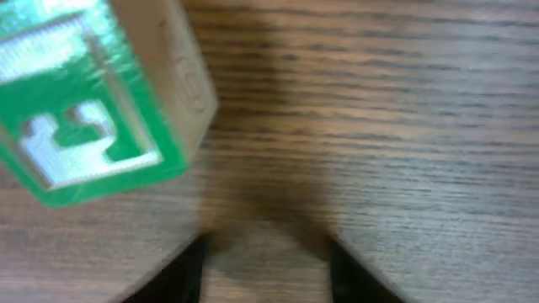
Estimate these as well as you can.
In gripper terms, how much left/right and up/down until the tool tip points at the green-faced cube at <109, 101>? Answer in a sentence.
Along its own axes, the gripper should go toward the green-faced cube at <109, 101> by 2.6 centimetres to the left and 6.0 centimetres up.
